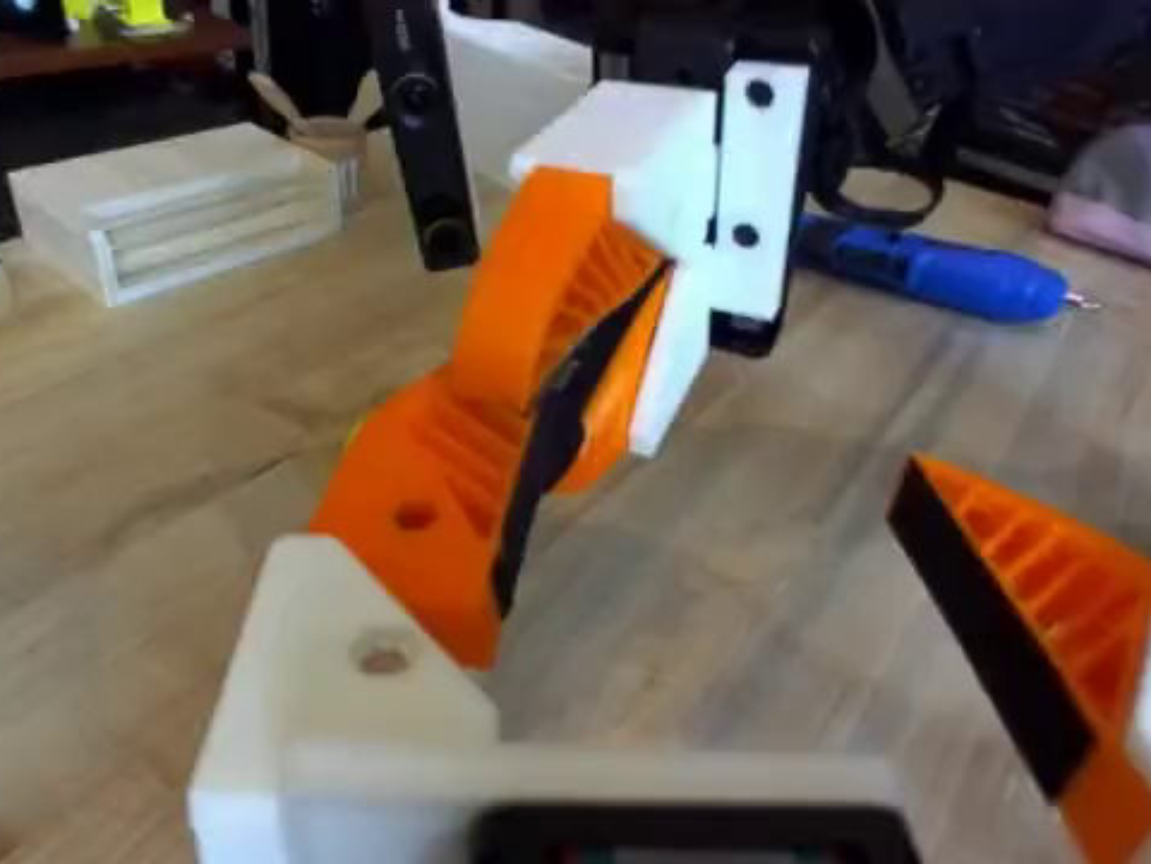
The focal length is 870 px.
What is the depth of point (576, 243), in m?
0.18
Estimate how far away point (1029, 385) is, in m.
0.56
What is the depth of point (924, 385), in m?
0.55
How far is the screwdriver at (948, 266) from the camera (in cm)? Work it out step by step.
Physical size ≈ 4.5 cm
Edges: (940, 306), (953, 243)
Size in pixels = √((953 − 940)² + (306 − 243)²) = 64 px
Depth = focal length × physical size / size in pixels = 870 × 4.5 / 64 = 61.2 cm
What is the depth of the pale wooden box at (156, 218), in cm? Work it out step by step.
Physical size ≈ 21.2 cm
Edges: (28, 245), (335, 181)
Size in pixels = √((335 − 28)² + (245 − 181)²) = 314 px
Depth = focal length × physical size / size in pixels = 870 × 21.2 / 314 = 58.7 cm
